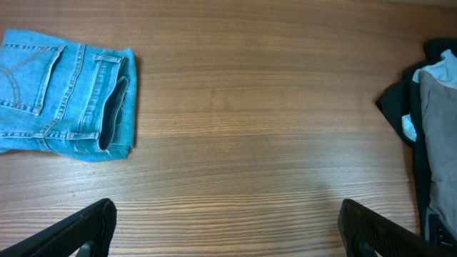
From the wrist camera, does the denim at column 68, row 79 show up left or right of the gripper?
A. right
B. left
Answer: B
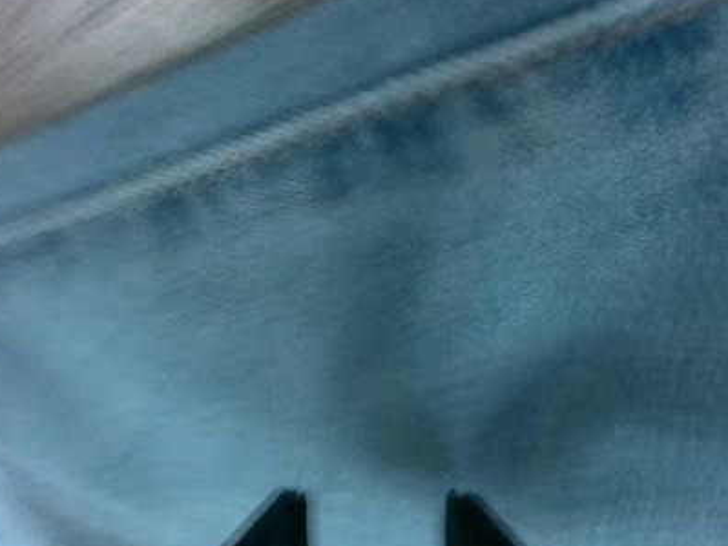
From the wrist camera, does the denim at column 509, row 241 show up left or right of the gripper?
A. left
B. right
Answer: B
